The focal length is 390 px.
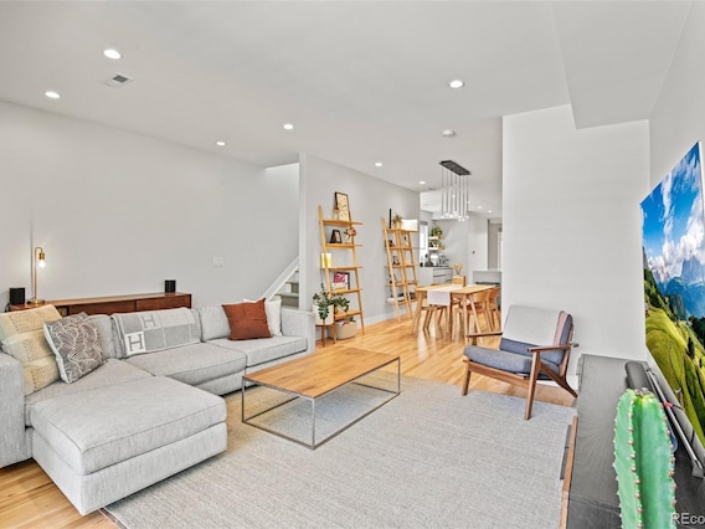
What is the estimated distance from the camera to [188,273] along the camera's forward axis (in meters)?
5.40

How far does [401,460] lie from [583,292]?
7.84ft

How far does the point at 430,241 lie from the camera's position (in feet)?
40.3

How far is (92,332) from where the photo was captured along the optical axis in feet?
9.42

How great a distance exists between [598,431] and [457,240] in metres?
11.2

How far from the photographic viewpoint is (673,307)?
1472 mm

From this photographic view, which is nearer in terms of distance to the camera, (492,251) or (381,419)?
(381,419)

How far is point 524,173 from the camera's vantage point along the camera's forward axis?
3.88 meters

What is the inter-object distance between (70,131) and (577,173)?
208 inches

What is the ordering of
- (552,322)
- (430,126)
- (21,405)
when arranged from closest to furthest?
(21,405), (552,322), (430,126)

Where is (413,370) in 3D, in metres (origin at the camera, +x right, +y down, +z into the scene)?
(0.67, 1.16, 4.26)

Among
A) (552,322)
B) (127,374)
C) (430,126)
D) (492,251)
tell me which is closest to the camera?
(127,374)

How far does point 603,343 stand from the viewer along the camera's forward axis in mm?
3510

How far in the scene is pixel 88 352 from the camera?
274cm

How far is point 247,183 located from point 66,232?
8.61 ft

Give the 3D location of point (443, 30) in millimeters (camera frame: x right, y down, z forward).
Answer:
(584, -1495, 2485)

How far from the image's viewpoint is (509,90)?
131 inches

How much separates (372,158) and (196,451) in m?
4.67

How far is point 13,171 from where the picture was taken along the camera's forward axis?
3.91 metres

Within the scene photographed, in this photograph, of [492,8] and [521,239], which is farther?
[521,239]

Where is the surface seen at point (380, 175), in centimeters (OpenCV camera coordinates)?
(51, -160, 704)

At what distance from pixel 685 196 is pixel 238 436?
2719 millimetres
